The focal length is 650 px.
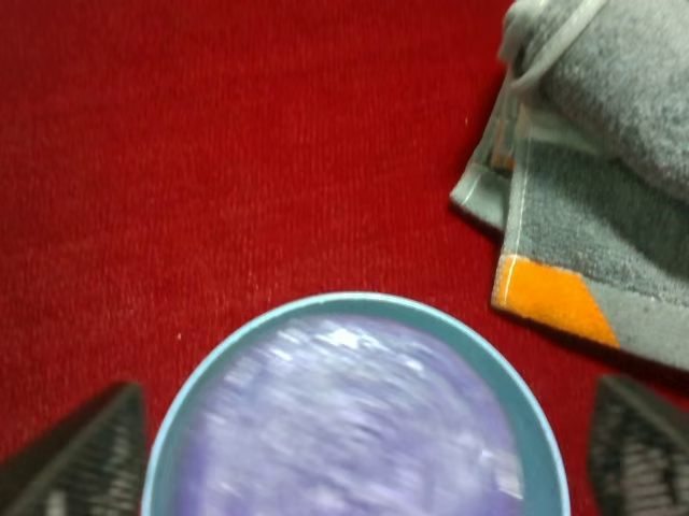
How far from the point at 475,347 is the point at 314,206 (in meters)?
0.10

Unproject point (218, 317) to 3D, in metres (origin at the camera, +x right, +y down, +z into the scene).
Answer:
(-0.048, 0.021, 0.244)

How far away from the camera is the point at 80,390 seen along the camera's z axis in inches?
9.08

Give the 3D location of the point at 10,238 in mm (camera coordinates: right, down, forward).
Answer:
(-125, -8, 247)

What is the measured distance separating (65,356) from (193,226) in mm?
65

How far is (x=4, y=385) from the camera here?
22.9 cm

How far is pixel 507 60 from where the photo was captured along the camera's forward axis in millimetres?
233

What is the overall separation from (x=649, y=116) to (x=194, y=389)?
0.17 m

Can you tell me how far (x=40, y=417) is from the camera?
0.23 meters

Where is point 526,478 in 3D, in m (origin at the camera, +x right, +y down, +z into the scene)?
(0.052, 0.064, 0.192)

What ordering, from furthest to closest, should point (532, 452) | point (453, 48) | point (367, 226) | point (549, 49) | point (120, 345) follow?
point (453, 48) > point (367, 226) > point (120, 345) > point (549, 49) > point (532, 452)

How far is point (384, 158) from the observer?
0.27 m

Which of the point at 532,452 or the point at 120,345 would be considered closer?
the point at 532,452

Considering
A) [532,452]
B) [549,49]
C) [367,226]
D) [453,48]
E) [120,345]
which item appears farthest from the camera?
[453,48]

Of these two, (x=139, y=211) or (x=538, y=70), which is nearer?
(x=538, y=70)

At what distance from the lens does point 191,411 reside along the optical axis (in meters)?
0.18

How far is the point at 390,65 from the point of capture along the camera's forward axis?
0.947ft

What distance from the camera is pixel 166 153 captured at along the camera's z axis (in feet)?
0.87

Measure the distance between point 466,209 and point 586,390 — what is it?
3.25 inches

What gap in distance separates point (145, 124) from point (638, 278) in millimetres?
200

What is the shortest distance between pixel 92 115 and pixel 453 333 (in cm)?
17.2

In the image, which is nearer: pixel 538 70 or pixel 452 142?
pixel 538 70

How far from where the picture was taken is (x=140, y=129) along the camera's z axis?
267 mm
